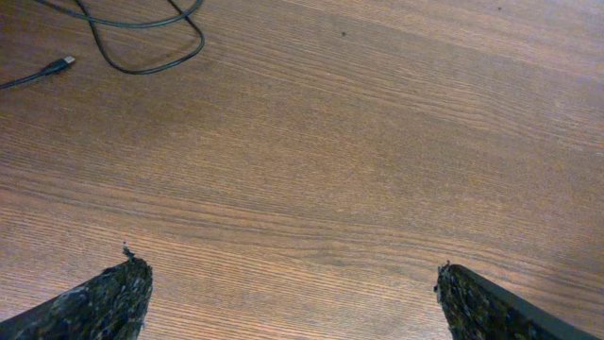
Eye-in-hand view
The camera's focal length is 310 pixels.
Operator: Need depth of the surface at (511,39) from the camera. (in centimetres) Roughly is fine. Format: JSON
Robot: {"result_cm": 38}
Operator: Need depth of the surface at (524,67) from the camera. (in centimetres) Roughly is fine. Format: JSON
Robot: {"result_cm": 37}
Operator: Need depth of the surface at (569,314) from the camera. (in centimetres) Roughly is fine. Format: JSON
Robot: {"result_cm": 28}
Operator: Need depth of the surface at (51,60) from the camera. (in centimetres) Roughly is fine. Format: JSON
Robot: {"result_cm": 29}
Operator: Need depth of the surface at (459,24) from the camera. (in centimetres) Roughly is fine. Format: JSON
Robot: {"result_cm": 37}
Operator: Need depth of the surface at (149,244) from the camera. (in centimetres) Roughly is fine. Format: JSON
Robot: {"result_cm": 25}
